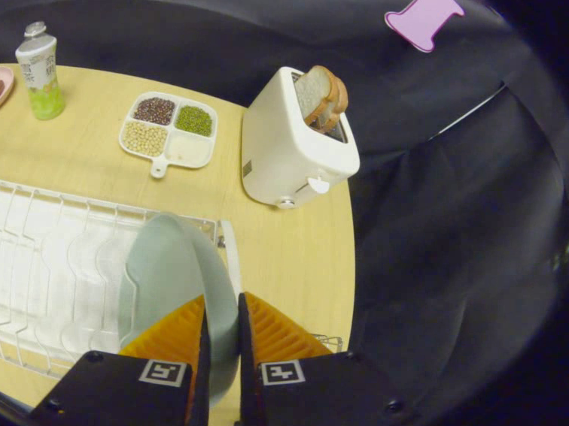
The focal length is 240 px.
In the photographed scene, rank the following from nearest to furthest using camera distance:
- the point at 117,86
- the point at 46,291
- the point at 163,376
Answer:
the point at 163,376
the point at 46,291
the point at 117,86

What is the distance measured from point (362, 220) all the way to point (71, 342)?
0.96 meters

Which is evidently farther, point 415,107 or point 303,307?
point 415,107

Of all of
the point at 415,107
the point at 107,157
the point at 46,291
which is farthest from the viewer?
the point at 415,107

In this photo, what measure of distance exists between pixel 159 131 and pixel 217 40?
11.14 inches

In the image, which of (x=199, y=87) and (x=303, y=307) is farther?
(x=199, y=87)

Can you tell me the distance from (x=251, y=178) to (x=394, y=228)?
626 millimetres

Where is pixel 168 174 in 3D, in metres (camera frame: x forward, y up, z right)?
(0.353, 0.071, -0.183)

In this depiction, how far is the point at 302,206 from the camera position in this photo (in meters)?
0.50

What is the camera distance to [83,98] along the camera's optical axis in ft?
0.99

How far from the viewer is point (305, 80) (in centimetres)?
34.4

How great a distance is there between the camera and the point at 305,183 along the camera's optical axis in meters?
0.36

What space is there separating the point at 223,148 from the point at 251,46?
11.44 inches

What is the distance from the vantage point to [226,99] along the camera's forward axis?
55.6cm

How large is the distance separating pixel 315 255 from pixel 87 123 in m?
0.52

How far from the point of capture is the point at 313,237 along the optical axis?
18.94 inches

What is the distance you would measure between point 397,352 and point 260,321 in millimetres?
780

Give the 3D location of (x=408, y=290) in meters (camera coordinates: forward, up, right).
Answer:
(0.679, -0.286, 0.423)

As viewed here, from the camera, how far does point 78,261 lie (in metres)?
0.22

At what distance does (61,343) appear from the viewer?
0.15 metres

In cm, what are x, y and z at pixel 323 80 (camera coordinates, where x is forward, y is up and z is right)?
(30.9, 22.4, 7.1)

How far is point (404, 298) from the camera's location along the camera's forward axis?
0.68 meters

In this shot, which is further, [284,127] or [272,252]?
[272,252]
